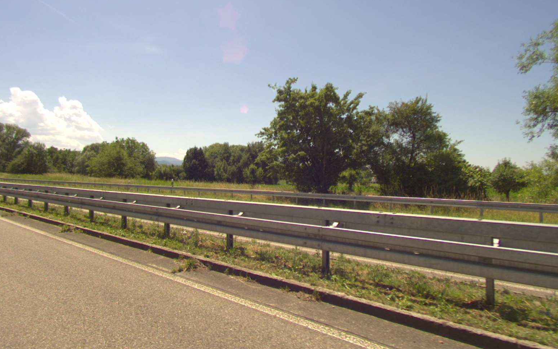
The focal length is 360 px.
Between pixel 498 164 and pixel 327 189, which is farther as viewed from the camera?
pixel 498 164

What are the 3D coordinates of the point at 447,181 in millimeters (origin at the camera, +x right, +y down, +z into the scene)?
(9324, 383, 20814)

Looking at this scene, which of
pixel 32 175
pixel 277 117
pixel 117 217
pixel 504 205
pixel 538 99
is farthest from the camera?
pixel 32 175

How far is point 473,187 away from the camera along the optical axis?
19.8 metres

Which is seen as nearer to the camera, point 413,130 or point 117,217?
point 117,217

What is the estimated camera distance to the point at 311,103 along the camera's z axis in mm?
23106

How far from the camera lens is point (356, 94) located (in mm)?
24860

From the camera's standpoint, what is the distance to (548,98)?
1899cm

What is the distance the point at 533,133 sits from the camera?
63.6ft

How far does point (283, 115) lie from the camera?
25.7 meters

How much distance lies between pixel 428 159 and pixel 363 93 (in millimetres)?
5915

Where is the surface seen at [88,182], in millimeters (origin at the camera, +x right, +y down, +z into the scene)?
(-25159, 1024, 45963)

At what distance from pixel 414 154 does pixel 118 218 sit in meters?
16.9

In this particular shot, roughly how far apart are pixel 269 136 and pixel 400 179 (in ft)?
32.8

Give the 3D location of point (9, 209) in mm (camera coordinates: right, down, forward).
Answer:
(-10025, 1245, 12687)

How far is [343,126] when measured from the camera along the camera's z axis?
23035 millimetres

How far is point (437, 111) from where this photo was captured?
848 inches

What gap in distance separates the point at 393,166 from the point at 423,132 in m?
2.43

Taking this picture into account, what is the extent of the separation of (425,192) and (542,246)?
18.4 metres

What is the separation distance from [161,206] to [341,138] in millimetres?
16674

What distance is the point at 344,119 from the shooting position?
25090mm

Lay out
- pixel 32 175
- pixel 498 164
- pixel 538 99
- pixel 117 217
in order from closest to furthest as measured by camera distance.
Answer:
pixel 117 217 < pixel 538 99 < pixel 498 164 < pixel 32 175
